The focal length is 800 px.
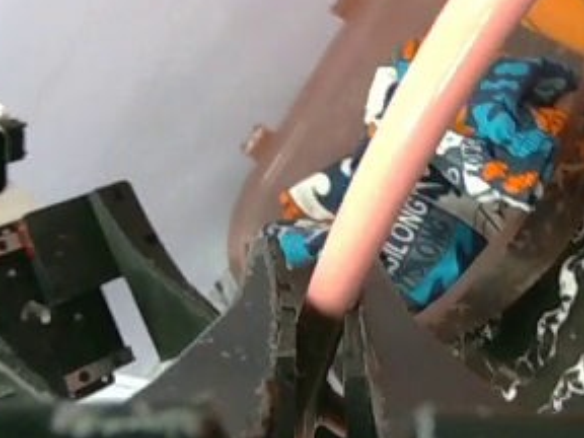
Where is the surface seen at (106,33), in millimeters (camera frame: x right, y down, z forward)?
(-182, -183, 779)

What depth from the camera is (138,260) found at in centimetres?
41.6

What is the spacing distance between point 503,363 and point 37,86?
507mm

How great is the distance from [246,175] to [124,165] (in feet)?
0.468

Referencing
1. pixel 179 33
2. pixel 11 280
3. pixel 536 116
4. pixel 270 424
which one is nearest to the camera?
pixel 270 424

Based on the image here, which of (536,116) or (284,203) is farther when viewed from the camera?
(284,203)

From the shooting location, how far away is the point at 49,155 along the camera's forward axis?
0.826m

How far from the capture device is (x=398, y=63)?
630mm

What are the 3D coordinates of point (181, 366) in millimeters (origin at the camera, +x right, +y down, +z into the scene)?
(-12, 16, 88)

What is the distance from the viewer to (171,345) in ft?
1.363

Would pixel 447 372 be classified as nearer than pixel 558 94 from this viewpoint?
Yes

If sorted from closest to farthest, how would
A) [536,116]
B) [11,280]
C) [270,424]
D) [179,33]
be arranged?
1. [270,424]
2. [11,280]
3. [536,116]
4. [179,33]

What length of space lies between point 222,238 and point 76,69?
0.277 m

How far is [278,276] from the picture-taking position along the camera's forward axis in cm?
11.9

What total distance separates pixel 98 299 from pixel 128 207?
51mm

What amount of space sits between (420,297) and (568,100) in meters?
0.189

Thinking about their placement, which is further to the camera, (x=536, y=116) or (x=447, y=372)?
(x=536, y=116)

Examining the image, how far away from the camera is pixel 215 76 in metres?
0.847

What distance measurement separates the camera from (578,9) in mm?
673

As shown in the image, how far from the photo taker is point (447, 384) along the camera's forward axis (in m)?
0.081

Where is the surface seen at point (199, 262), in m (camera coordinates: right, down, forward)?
(-0.110, 0.051, 0.972)

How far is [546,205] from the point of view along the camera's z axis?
564mm

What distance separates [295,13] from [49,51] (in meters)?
0.255
